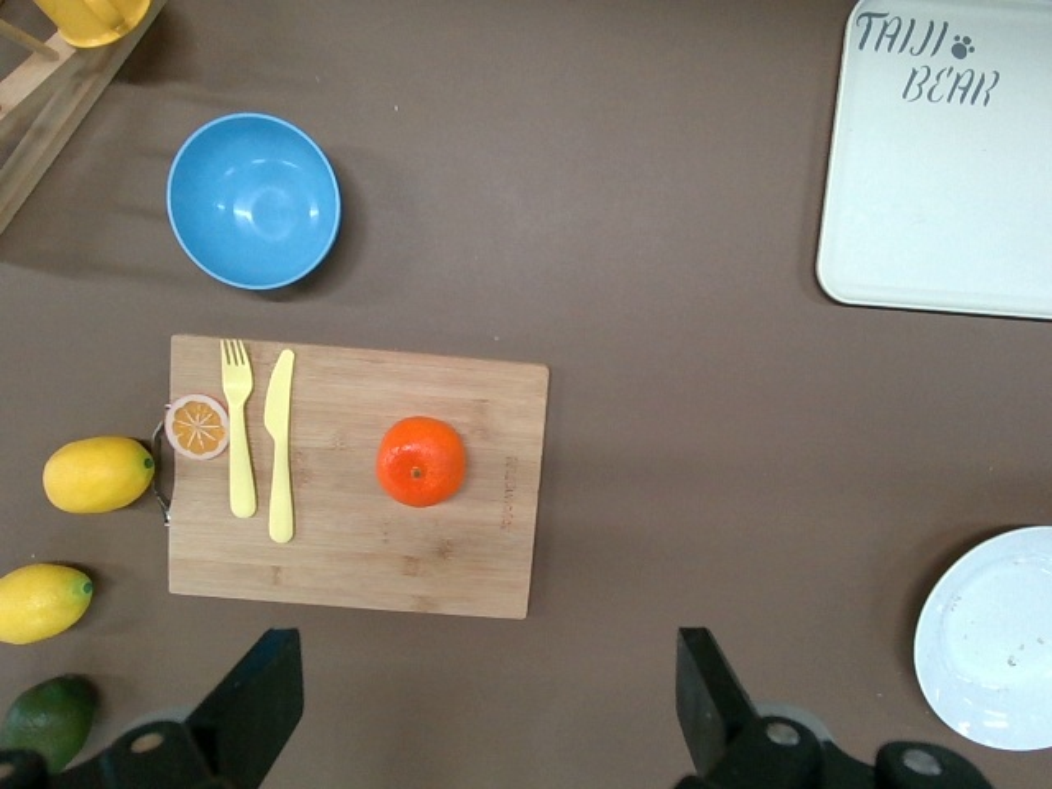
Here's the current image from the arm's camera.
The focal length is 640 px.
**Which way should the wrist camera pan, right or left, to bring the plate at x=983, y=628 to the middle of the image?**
right

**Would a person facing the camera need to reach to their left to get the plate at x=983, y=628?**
yes

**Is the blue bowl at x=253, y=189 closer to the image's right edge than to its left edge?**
no

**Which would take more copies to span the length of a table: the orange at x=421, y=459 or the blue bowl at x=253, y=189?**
the orange

